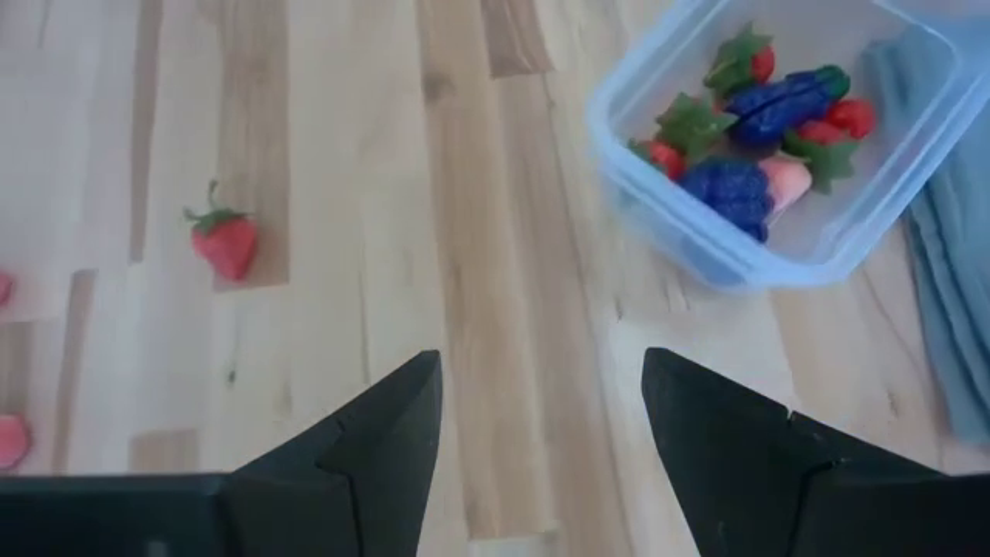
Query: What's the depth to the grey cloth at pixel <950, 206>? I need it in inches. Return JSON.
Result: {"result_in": 10.3}
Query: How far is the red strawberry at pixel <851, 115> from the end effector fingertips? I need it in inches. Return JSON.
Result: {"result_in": 10.5}
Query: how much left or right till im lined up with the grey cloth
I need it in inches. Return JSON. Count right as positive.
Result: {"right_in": 8.9}
